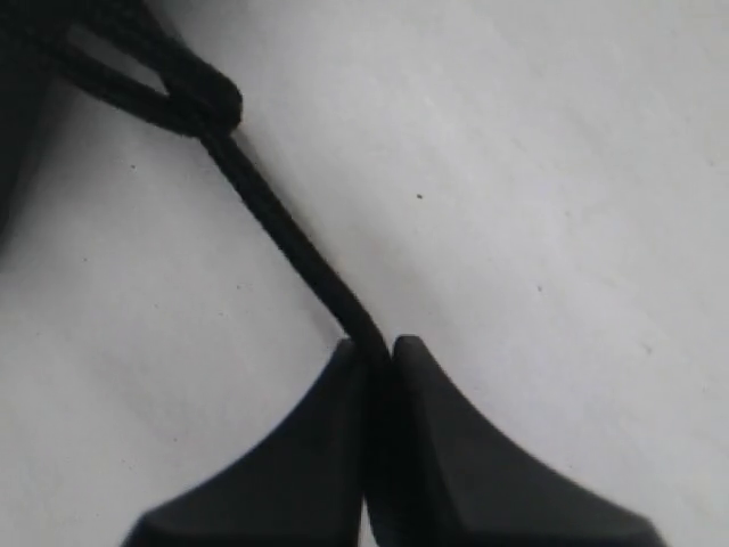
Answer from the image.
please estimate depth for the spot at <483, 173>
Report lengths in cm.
I'd estimate 18.7cm.
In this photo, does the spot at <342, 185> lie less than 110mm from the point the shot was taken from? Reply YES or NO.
NO
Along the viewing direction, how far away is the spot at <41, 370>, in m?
0.194m, roughly.
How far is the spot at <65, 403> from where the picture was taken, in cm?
Roughly 19.6cm.
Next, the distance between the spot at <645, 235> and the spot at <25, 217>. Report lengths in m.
Just about 0.206m.
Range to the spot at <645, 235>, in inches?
I'd say 7.5in.
